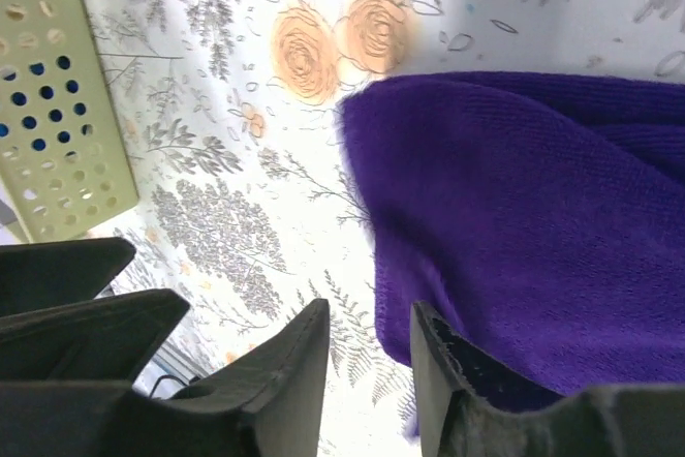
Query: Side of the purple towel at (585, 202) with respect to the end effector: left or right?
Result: right
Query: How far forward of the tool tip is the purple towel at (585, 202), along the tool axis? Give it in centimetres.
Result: 1.8 centimetres
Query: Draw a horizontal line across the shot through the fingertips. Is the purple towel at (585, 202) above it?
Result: yes
